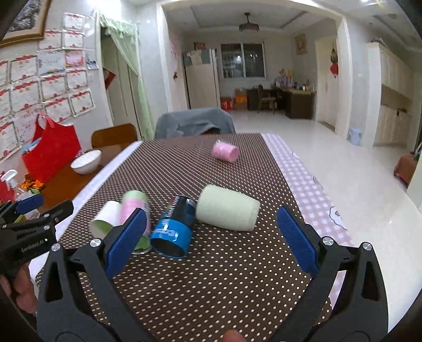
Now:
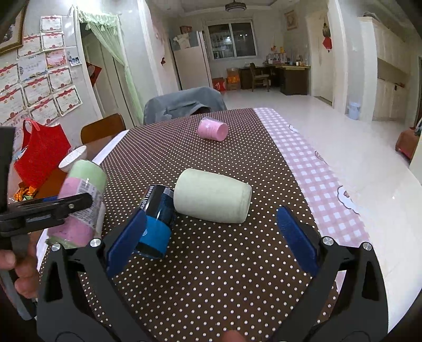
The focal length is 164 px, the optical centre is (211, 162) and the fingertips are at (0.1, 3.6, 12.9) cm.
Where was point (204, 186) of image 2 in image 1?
[222, 200]
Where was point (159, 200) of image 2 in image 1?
[183, 208]
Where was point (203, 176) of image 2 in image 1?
[222, 191]
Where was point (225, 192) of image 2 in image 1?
[239, 205]
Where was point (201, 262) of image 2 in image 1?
[215, 262]
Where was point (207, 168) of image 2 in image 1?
[220, 185]
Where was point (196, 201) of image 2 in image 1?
[214, 211]
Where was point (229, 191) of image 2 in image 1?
[242, 204]
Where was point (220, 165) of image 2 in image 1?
[231, 183]
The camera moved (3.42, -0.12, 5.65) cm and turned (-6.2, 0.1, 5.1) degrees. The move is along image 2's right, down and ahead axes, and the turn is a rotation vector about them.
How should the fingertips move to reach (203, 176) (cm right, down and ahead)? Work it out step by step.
In image 1: (222, 191)
Lens distortion: small
Corrected for the turn = (222, 191) rotated by (6.2, -0.1, -5.1) degrees = (223, 172)
Shift in x = 223 − 203 = 20 px
Pixels from centre = 223 − 211 = 12 px
Depth = (focal length × move right − pixels from centre × move ahead) ÷ shift = (164 × 3.42 − 12 × 5.65) ÷ 20 = (560.88 − 67.8) ÷ 20 = 493.08 ÷ 20 = 24.7 cm
Right of the camera = (x − centre x) × depth ÷ focal length = (203 − 211) × 24.7 ÷ 164 = -1.2 cm
Down from the camera = (y − centre y) × depth ÷ focal length = (176 − 162) × 24.7 ÷ 164 = 2.1 cm
Offset = (right, down, depth) − fingertips = (-1.2, 2.1, 24.7) − (0.1, 3.6, 12.9) = (-1.3, -1.5, 11.8) cm
Between the fingers? no
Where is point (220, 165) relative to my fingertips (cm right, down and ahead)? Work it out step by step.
In image 1: (231, 183)
Lens distortion: small
Corrected for the turn = (231, 183) rotated by (6.2, -0.1, -5.1) degrees = (232, 163)
Shift in x = 232 − 220 = 12 px
Pixels from centre = 232 − 211 = 21 px
Depth = (focal length × move right − pixels from centre × move ahead) ÷ shift = (164 × 3.42 − 21 × 5.65) ÷ 12 = (560.88 − 118.65) ÷ 12 = 442.23 ÷ 12 = 36.9 cm
Right of the camera ≈ 2.1 cm
Down from the camera ≈ 0.5 cm
Offset = (right, down, depth) − fingertips = (2.1, 0.5, 36.9) − (0.1, 3.6, 12.9) = (2.0, -3.1, 24.0) cm
Between the fingers? no
